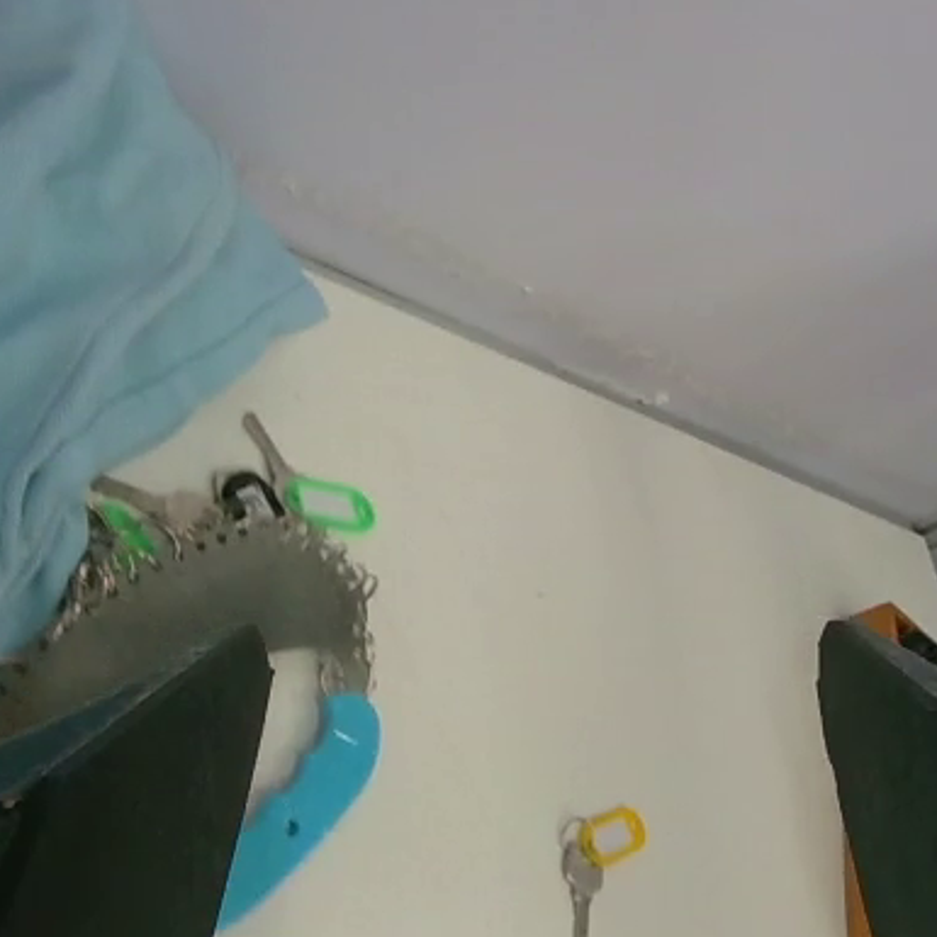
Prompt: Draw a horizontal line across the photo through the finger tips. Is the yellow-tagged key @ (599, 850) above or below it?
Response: The yellow-tagged key @ (599, 850) appears below the finger tips in the photo.

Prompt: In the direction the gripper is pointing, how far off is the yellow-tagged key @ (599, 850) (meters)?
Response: Roughly 0.090 m ahead of the tips.

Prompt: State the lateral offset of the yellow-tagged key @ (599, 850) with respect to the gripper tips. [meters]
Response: It comes to 0.026 m right.

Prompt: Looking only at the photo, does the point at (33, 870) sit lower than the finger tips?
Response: Yes.

